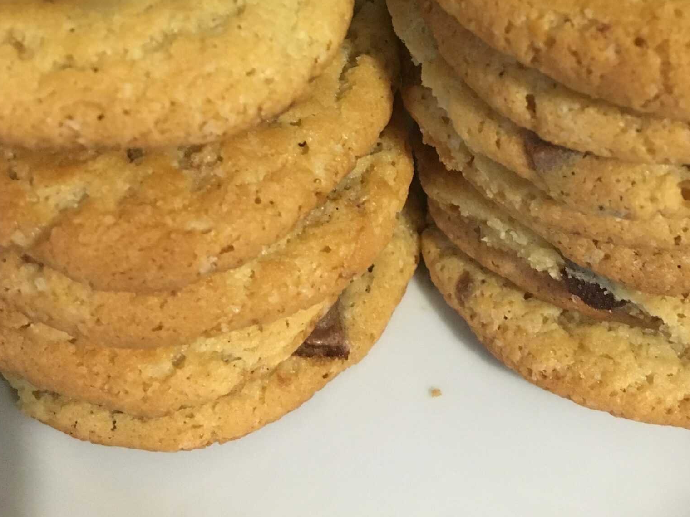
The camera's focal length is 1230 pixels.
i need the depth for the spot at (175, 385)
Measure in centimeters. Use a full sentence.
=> The spot at (175, 385) lies at roughly 19.1 cm from the camera.
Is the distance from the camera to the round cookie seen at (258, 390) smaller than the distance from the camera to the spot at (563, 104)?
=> no
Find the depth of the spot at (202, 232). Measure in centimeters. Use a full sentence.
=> Along the camera's viewing axis, the spot at (202, 232) is 17.5 cm out.
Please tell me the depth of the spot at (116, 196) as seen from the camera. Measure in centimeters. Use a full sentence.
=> Looking through the camera, the spot at (116, 196) is about 17.7 cm away.
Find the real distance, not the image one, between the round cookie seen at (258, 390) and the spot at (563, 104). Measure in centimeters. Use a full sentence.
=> Taking depth into account, the round cookie seen at (258, 390) and the spot at (563, 104) are 7.2 cm apart.
